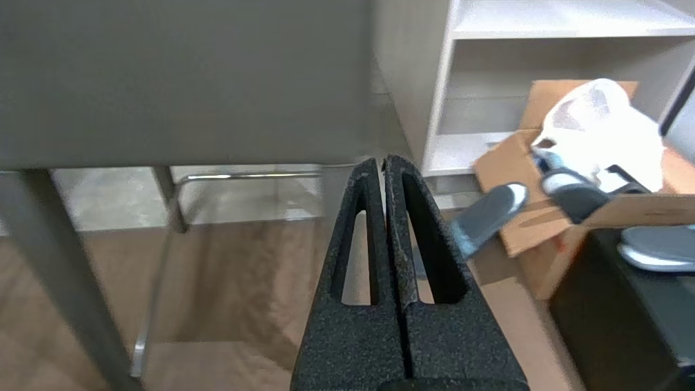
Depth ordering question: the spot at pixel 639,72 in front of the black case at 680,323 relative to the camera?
No.
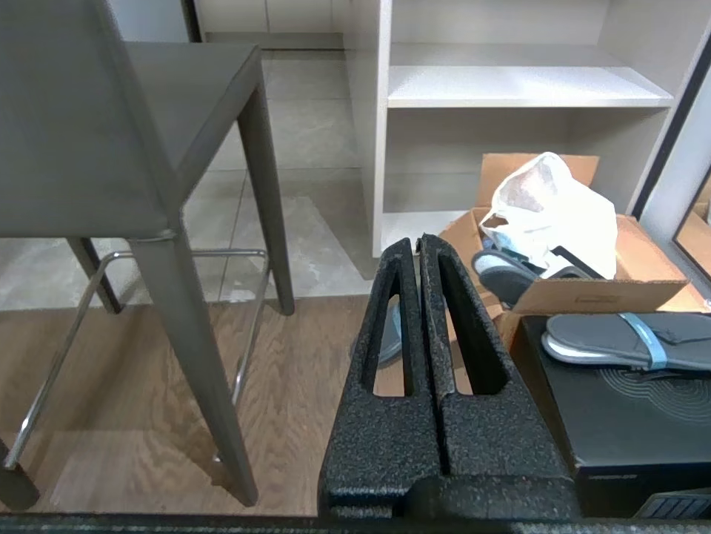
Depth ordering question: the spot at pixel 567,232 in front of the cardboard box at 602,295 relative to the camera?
No.
